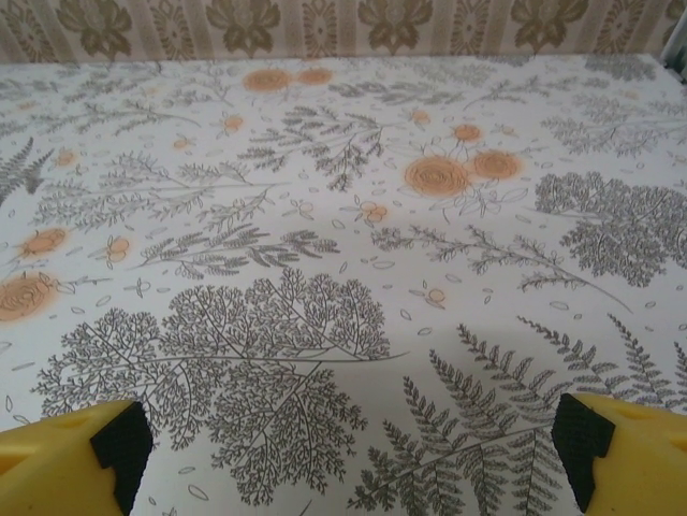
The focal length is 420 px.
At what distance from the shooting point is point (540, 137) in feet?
0.96

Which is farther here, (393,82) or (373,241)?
(393,82)

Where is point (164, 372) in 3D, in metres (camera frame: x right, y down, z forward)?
(-0.080, 0.051, 0.184)

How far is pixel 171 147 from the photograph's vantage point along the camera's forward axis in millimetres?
293

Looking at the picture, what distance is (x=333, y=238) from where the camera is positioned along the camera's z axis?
23.4 cm

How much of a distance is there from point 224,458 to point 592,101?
1.140 feet

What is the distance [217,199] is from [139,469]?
189 mm

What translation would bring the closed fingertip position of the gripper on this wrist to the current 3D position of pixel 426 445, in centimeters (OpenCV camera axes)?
(3.0, 3.7, 6.8)

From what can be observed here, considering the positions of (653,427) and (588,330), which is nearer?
(653,427)

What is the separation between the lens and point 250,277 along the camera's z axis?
21.7 cm

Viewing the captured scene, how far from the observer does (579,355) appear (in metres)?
0.18

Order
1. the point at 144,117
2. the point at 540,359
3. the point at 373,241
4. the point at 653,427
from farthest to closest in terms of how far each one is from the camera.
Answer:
the point at 144,117 > the point at 373,241 > the point at 540,359 > the point at 653,427

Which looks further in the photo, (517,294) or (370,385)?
(517,294)

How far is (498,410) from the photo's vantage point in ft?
0.56

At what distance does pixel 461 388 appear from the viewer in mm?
176

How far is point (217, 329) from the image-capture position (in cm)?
19.7

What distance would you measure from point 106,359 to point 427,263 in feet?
0.53

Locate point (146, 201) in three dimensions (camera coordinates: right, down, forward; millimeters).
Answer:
(-123, -34, 257)

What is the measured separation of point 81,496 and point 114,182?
242 millimetres

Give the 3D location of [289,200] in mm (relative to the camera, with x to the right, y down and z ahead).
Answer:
(-35, -35, 255)

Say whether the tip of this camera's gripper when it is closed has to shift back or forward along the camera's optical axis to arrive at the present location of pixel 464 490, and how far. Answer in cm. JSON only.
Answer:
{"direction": "forward", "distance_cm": 5.8}

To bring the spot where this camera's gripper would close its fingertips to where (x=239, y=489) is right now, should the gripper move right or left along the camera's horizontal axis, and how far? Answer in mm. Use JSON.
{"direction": "left", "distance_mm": 40}

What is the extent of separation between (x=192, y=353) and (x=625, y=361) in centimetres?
19.2

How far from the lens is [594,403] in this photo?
8.3cm

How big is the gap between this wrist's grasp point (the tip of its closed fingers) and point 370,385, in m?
0.09

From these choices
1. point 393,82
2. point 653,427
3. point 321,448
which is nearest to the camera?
point 653,427

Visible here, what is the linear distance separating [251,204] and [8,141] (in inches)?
8.01
